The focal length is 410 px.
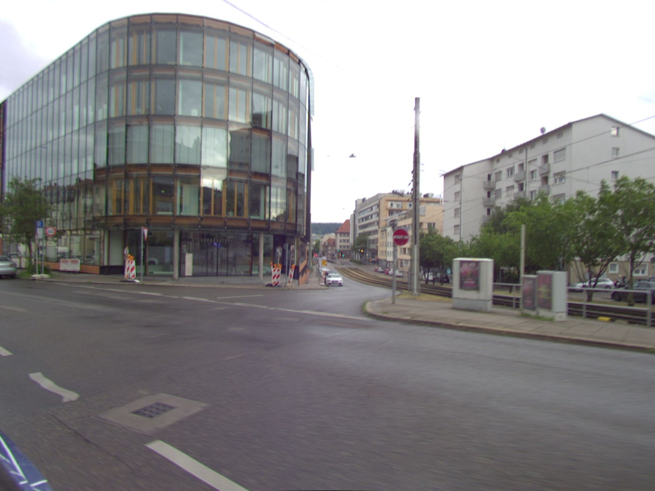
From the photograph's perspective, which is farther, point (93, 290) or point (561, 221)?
point (561, 221)

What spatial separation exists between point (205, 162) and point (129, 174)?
16.7 ft

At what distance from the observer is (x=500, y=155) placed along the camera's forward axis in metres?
64.5

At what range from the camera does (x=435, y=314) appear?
1040 centimetres

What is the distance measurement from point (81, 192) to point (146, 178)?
30.1ft

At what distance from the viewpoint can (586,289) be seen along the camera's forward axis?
12.4 m

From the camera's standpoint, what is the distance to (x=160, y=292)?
1888cm

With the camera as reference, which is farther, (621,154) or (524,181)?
(524,181)

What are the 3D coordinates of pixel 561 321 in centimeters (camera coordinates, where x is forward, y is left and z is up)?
(1012, -581, -183)

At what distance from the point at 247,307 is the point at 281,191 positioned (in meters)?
19.1

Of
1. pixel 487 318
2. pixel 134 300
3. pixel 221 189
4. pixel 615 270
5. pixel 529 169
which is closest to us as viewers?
pixel 487 318

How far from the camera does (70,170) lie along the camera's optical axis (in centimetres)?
3055

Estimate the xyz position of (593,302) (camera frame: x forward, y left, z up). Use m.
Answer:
(12.20, -7.97, -1.66)

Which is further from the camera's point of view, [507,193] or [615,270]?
[507,193]

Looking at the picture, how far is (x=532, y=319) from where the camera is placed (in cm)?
999

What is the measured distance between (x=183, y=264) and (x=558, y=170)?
46213 mm

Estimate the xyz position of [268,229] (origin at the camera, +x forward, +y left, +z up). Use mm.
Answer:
(29193, 4240, 1088)

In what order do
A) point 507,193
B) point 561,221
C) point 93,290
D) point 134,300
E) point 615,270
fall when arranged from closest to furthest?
1. point 134,300
2. point 93,290
3. point 561,221
4. point 615,270
5. point 507,193

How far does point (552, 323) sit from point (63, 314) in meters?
12.4

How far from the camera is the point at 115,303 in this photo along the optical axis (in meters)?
13.5

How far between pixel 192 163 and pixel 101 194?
1193 centimetres

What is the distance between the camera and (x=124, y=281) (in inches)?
1044

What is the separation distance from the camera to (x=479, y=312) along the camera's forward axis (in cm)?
1175
